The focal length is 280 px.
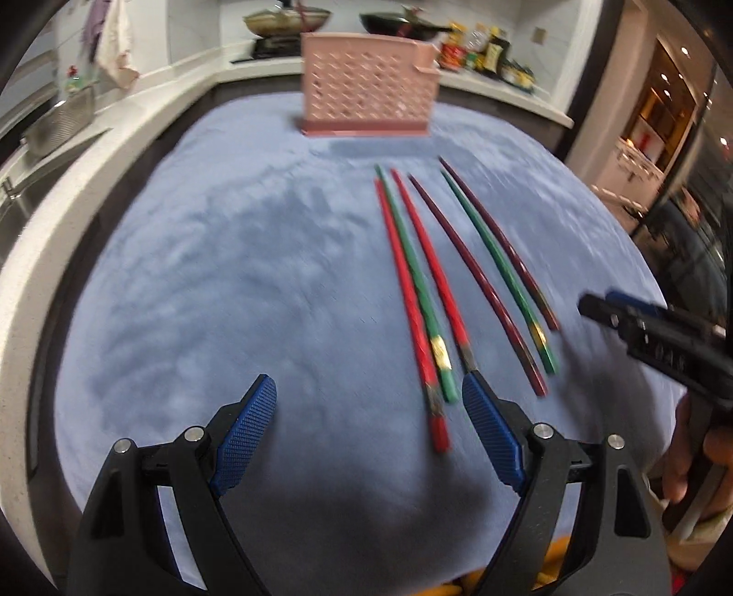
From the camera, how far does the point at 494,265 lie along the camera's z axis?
21.6 centimetres

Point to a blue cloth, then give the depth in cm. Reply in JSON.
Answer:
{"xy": [206, 274], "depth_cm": 17.5}

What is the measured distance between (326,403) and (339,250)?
10.9 centimetres

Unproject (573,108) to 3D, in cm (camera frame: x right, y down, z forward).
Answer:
(88.1, -80.7, 74.8)

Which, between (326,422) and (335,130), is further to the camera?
(335,130)

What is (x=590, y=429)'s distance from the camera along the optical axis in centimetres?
13.8

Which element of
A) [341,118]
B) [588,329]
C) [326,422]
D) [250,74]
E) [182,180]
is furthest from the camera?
[250,74]

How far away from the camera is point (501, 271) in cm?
21.1

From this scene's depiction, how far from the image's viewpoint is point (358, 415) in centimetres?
14.0

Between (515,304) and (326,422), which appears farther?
(515,304)

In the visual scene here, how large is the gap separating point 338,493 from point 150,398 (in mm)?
122

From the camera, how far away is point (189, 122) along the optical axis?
0.429 meters

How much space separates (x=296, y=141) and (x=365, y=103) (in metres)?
0.102

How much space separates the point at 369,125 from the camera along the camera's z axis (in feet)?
1.079

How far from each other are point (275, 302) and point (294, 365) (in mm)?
43

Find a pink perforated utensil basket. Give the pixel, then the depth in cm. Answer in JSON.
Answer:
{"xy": [369, 85], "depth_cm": 27.9}

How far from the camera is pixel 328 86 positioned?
273 millimetres

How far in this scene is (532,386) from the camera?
157 mm

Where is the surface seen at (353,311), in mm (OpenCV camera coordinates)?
(-8, 9, 175)
